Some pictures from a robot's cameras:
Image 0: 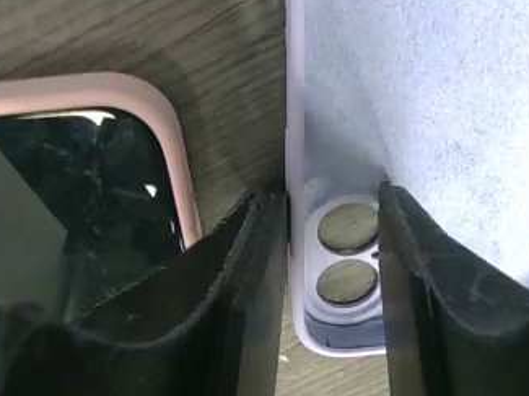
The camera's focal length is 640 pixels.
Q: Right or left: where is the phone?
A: Left.
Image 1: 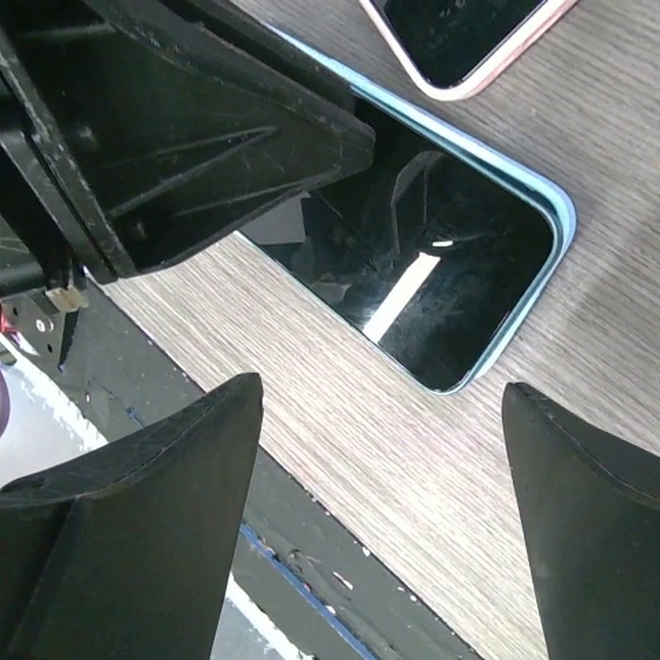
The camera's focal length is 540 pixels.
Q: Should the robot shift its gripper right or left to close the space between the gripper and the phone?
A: Right.
